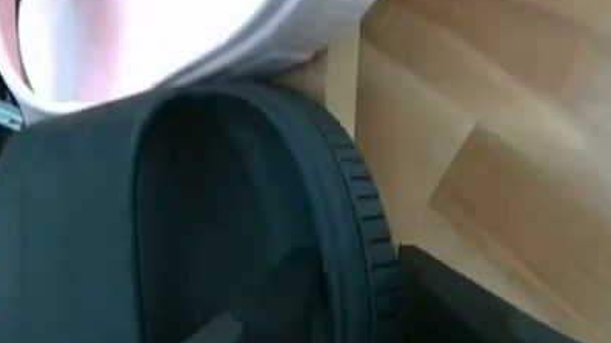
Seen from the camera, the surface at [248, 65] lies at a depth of 14 centimeters.
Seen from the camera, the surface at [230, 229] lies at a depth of 13 centimeters.
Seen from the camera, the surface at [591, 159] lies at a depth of 13 centimeters.
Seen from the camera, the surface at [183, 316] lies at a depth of 14 centimeters.
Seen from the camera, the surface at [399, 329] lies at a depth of 10 centimeters.
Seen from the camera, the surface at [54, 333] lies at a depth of 13 centimeters.
